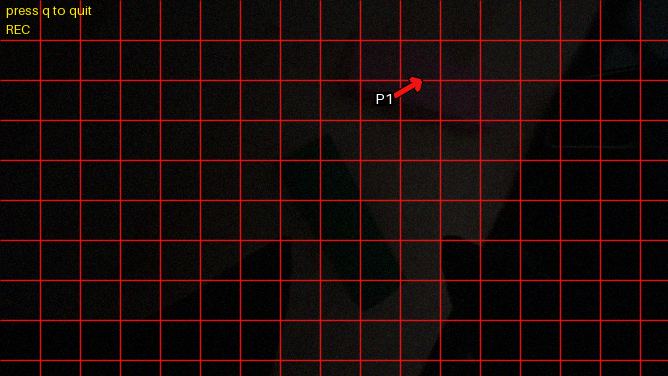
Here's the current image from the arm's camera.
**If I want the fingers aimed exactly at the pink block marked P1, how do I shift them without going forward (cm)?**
Right 2.7 centimetres, up 5.0 centimetres

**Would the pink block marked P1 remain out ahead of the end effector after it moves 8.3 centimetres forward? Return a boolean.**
False

